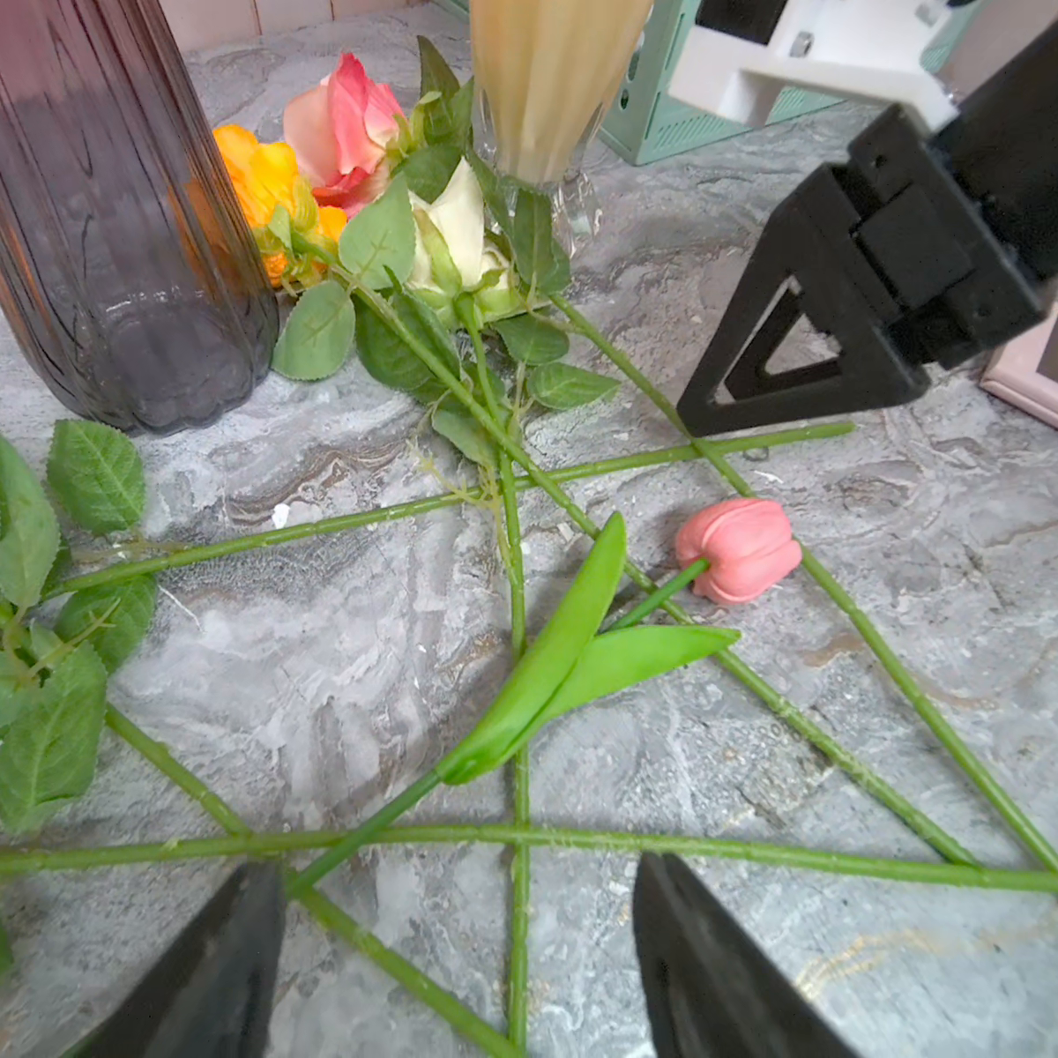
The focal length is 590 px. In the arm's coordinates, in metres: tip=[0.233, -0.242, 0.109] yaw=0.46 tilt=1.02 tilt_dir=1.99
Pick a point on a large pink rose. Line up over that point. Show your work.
Large pink rose: pixel (340, 119)
Spot straight below the gripper: (438, 902)
Error right in the image ≈ -0.053 m
Error up in the image ≈ 0.299 m
Image right, in the arm's axes = (cos(yaw), sin(yaw)) = (cos(0.46), sin(0.46)) = (0.896, 0.444)
Image up, in the arm's axes = (-sin(yaw), cos(yaw)) = (-0.444, 0.896)
Move = error right * image right + error up * image up = -0.053 * (0.896, 0.444) + 0.299 * (-0.444, 0.896) = (-0.180, 0.244) m
Goal = tip + move = (0.233, -0.242) + (-0.180, 0.244) = (0.053, 0.002) m
Length of the move = sqrt((-0.180)^2 + 0.244^2) = 0.303 m
Lined up before moving (within 0.02 m)? 0.303 >= 0.02, so no
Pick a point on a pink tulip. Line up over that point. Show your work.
Pink tulip: pixel (740, 534)
Spot straight below the gripper: (438, 902)
Error right in the image ≈ 0.104 m
Error up in the image ≈ 0.104 m
Image right, in the arm's axes = (cos(yaw), sin(yaw)) = (cos(0.46), sin(0.46)) = (0.896, 0.444)
Image up, in the arm's axes = (-sin(yaw), cos(yaw)) = (-0.444, 0.896)
Move = error right * image right + error up * image up = 0.104 * (0.896, 0.444) + 0.104 * (-0.444, 0.896) = (0.047, 0.139) m
Goal = tip + move = (0.233, -0.242) + (0.047, 0.139) = (0.280, -0.103) m
Length of the move = sqrt(0.047^2 + 0.139^2) = 0.147 m
Lined up before moving (within 0.02 m)? 0.147 >= 0.02, so no
